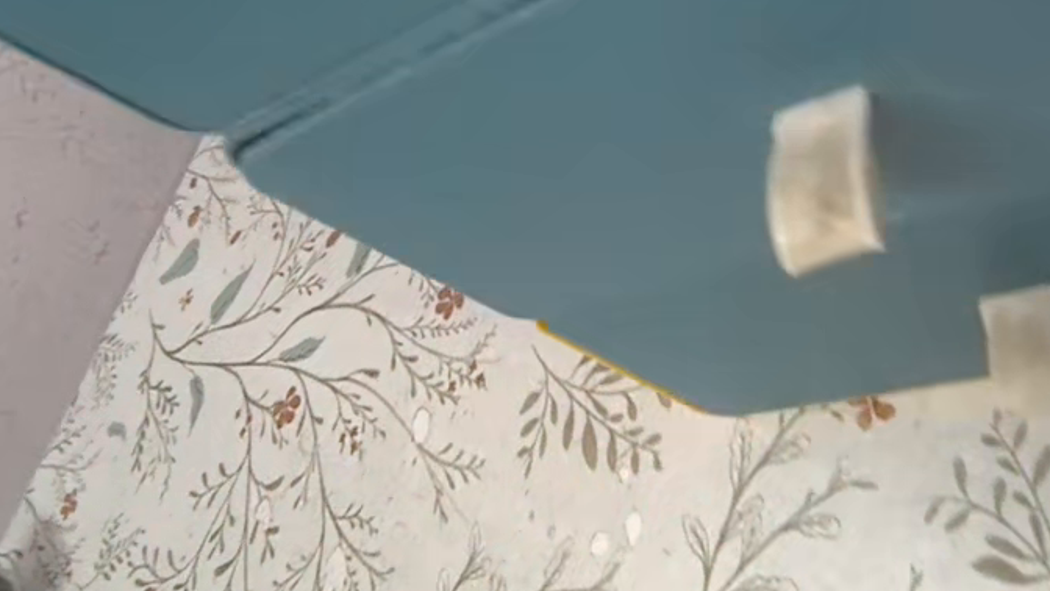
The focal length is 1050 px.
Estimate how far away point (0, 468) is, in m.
0.610
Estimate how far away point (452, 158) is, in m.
0.166
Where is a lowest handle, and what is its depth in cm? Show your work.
Location: (1024, 351)
Opposite edges: (1014, 291), (1034, 413)
Size in the image = √((1034 − 1014)² + (413 − 291)²) = 124 px
Real size ≈ 2.1 cm
Distance from the camera = focal length × real size / size in the image = 1050 × 2.1 / 124 = 17.8 cm
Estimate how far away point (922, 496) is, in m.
0.237
